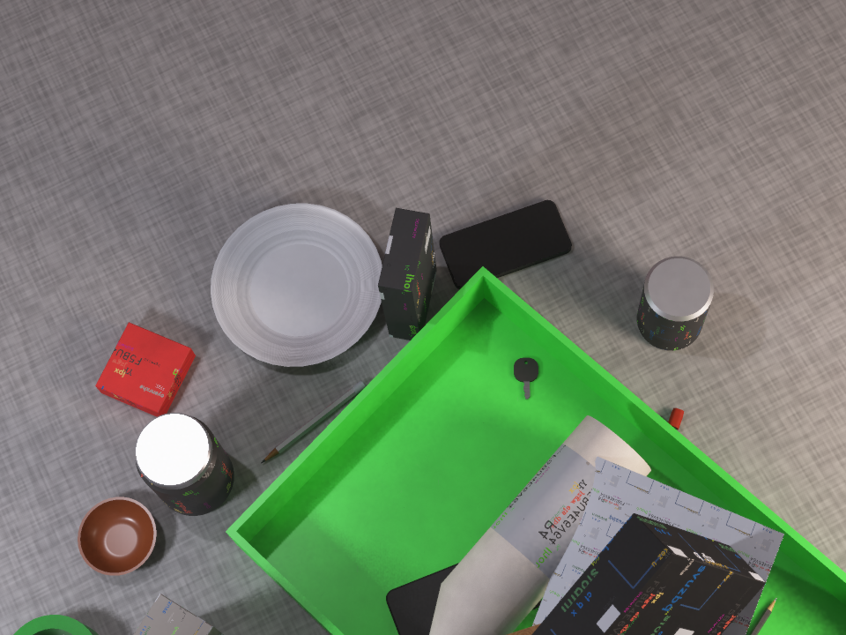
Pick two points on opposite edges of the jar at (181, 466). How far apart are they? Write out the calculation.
Actual span ≈ 8.3 cm
Opposite edges: (155, 491), (214, 436)
Apparent span = √((214 - 155)² + (491 - 436)²) = 81 px
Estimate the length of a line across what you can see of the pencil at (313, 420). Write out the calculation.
Actual span ≈ 14.4 cm
Opposite edges: (260, 462), (363, 383)
Apparent span = √((363 - 260)² + (462 - 383)²) = 130 px
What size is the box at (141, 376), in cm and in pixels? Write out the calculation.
Actual span ≈ 8.5 cm
Opposite edges: (128, 404), (162, 336)
Apparent span = √((162 - 128)² + (404 - 336)²) = 76 px
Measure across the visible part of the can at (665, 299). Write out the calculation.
Actual span ≈ 7.0 cm
Opposite edges: (642, 292), (706, 314)
Apparent span = √((706 - 642)² + (314 - 292)²) = 68 px
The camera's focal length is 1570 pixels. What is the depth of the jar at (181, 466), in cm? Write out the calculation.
Distance = focal length · actual span / apparent span = 1570 · 8.3 / 81 = 160.9 cm
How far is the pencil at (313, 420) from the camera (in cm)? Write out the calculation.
Distance = focal length · actual span / apparent span = 1570 · 14.4 / 130 = 173.9 cm
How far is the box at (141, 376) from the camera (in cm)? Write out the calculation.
Distance = focal length · actual span / apparent span = 1570 · 8.5 / 76 = 175.6 cm
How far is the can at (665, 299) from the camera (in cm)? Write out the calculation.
Distance = focal length · actual span / apparent span = 1570 · 7.0 / 68 = 161.6 cm
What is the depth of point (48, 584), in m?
1.715
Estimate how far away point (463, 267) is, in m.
1.801
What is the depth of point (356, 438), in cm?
174.7
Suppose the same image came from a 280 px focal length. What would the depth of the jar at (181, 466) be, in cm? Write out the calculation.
Distance = focal length · actual span / apparent span = 280 · 8.3 / 81 = 28.7 cm
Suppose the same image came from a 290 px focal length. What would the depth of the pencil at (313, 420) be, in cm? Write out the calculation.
Distance = focal length · actual span / apparent span = 290 · 14.4 / 130 = 32.1 cm
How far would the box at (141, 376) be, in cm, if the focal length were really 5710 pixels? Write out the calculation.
Distance = focal length · actual span / apparent span = 5710 · 8.5 / 76 = 638.6 cm
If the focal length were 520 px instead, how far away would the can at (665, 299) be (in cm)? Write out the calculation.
Distance = focal length · actual span / apparent span = 520 · 7.0 / 68 = 53.5 cm
